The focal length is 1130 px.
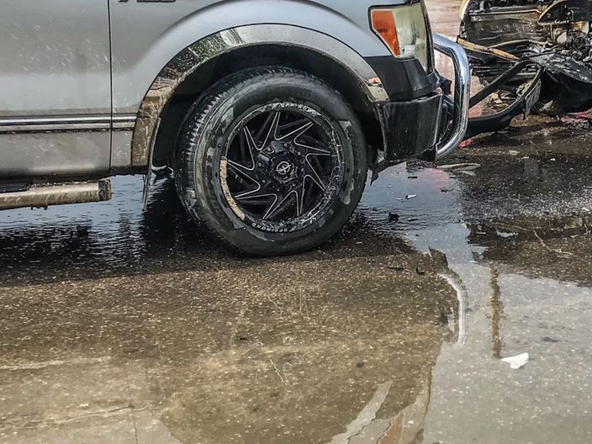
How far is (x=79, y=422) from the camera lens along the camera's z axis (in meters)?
3.68

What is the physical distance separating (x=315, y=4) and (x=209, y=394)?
82.6 inches

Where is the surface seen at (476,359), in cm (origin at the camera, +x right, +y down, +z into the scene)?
(66, 50, 407)

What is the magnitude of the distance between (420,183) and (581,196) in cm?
103

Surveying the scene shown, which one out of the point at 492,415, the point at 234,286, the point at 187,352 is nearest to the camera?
the point at 492,415

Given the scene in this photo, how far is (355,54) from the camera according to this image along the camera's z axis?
526 cm

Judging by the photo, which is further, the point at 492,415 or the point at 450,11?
the point at 450,11

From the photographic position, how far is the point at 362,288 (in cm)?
495

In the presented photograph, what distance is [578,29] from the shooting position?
8429mm

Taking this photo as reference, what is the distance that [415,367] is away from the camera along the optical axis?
13.2 ft

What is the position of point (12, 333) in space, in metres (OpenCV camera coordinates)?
(-1.09, 0.44, 4.54)

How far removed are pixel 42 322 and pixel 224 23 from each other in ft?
4.94

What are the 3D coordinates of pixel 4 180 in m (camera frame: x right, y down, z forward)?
(-1.25, -0.18, 5.06)

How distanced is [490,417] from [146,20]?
7.90 ft

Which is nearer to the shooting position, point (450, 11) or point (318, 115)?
point (318, 115)

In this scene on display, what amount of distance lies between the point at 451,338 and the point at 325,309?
2.02ft

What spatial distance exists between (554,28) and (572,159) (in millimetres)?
1422

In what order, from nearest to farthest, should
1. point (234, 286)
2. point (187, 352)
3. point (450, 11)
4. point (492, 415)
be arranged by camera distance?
1. point (492, 415)
2. point (187, 352)
3. point (234, 286)
4. point (450, 11)

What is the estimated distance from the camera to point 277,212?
537 cm

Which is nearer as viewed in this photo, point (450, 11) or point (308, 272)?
point (308, 272)

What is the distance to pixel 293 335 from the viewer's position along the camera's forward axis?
14.4 feet

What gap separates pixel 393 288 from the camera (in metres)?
4.94

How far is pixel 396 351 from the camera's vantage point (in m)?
4.18
